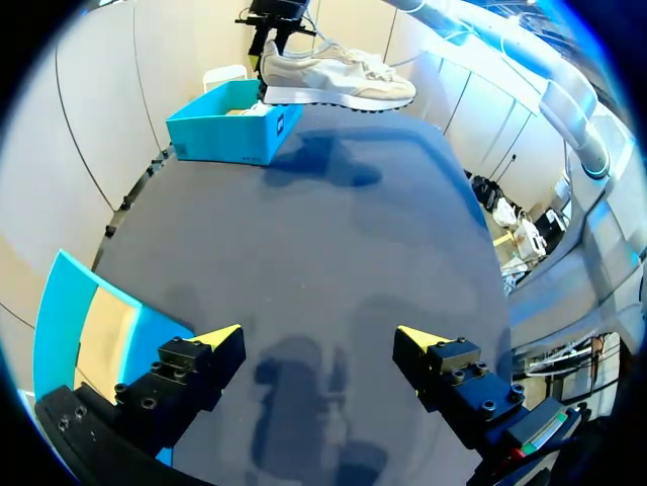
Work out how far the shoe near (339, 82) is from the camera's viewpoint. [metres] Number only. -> 0.266
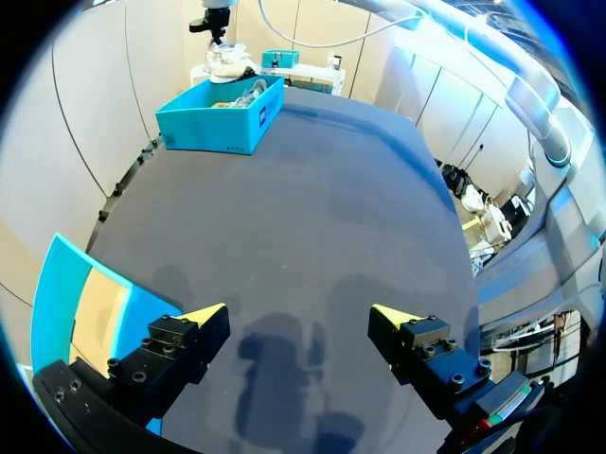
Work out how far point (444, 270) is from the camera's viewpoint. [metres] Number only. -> 0.374
